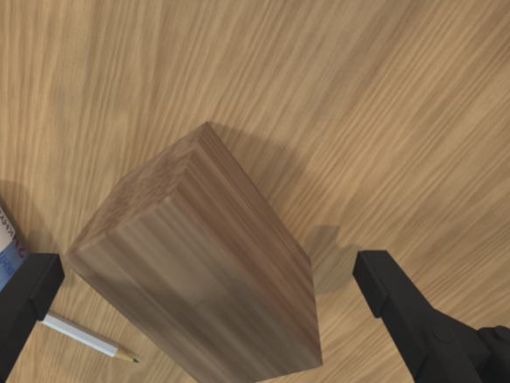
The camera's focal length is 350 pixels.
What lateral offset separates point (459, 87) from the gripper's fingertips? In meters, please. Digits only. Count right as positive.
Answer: +0.080
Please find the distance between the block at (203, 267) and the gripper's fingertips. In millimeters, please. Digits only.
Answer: 19
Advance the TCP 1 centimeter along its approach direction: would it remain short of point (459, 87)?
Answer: yes
